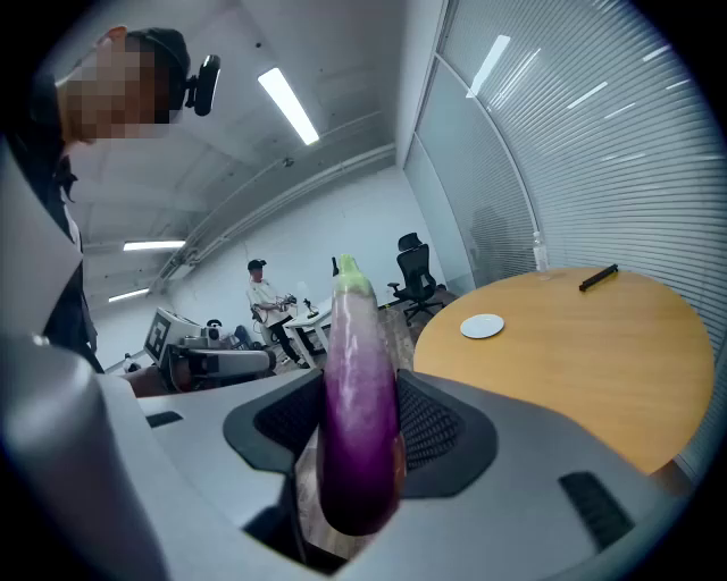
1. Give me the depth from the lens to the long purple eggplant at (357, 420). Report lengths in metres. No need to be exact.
Its depth is about 0.07 m.
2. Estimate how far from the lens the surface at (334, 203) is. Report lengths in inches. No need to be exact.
I'd estimate 130 in.
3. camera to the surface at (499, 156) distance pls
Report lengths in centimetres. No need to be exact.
It's about 78 cm away.
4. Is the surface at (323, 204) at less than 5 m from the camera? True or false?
true
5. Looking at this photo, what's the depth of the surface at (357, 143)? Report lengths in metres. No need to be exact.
2.75 m or so.
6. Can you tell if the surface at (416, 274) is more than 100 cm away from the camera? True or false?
true
